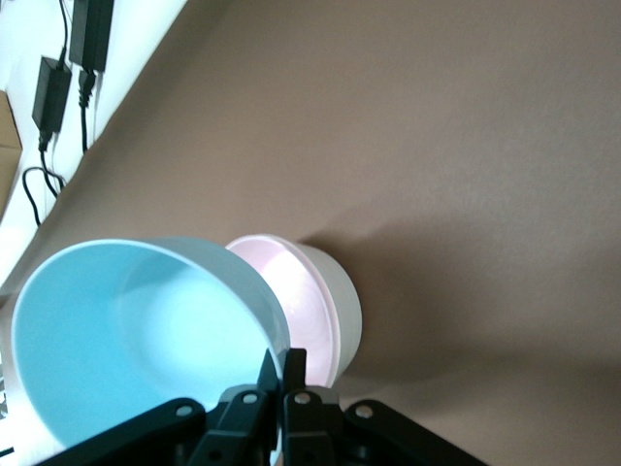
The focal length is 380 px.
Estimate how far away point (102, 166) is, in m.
0.519
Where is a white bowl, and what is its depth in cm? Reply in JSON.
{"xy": [335, 315], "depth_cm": 21.3}
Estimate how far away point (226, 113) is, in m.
0.343
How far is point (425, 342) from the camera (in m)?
0.231
